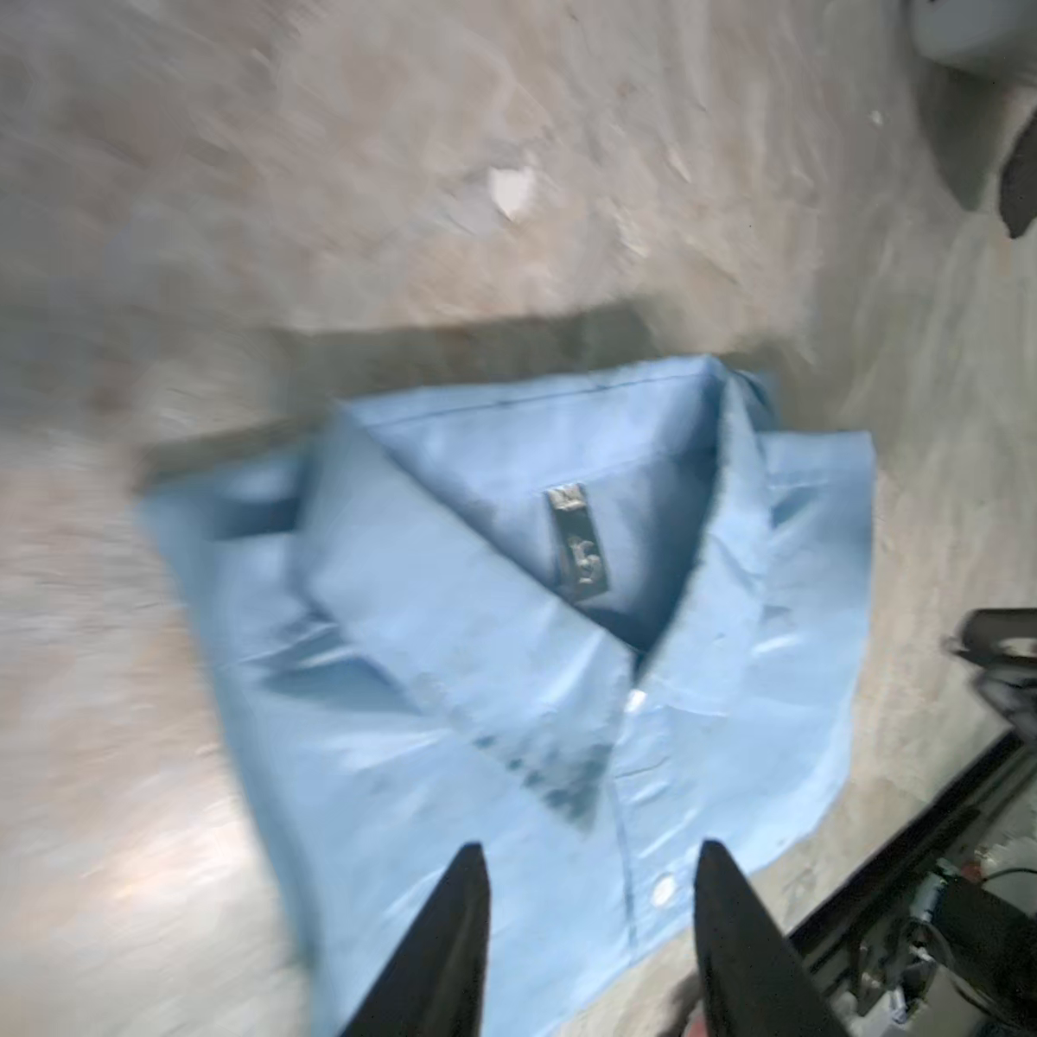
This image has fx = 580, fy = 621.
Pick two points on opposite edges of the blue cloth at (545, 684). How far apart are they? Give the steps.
Actual size ≈ 24.2 cm
Edges: (243, 784), (868, 579)
Size in the image = √((868 - 243)² + (784 - 579)²) = 658 px
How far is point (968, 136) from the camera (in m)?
0.39
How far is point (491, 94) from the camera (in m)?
0.20
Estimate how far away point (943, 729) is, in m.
0.47
